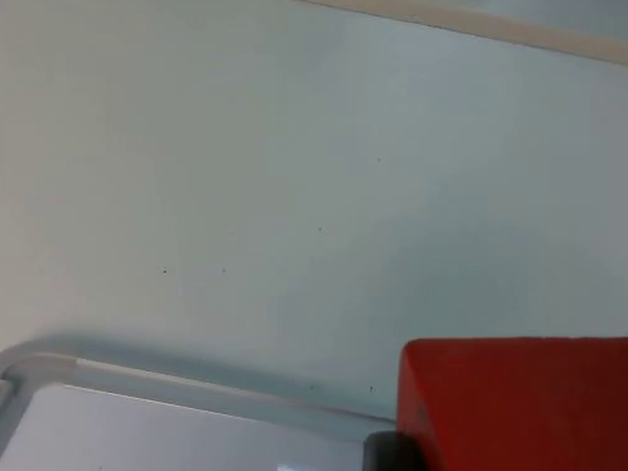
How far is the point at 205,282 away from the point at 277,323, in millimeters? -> around 36 mm
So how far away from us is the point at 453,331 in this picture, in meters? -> around 0.310 m
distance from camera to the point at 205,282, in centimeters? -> around 31.1 cm
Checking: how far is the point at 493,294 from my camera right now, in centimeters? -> around 33.6 cm
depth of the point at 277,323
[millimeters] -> around 298 mm
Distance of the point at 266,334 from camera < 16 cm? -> no
